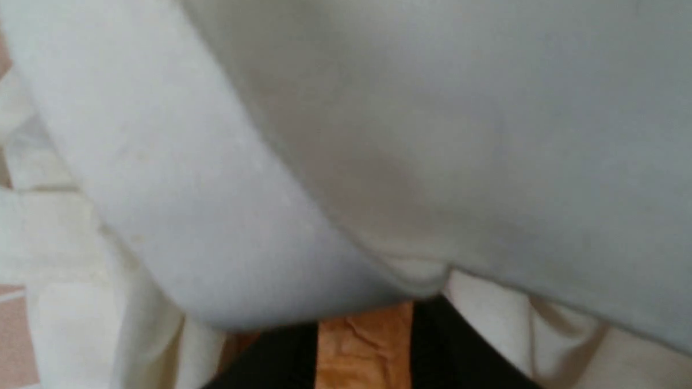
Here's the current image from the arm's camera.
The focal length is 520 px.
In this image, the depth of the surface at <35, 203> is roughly 5.4 in.
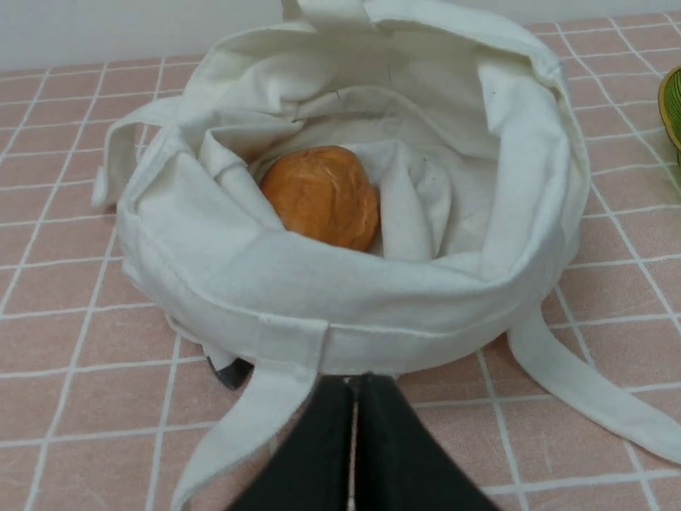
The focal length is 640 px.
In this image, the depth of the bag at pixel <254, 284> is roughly 8.5 in.
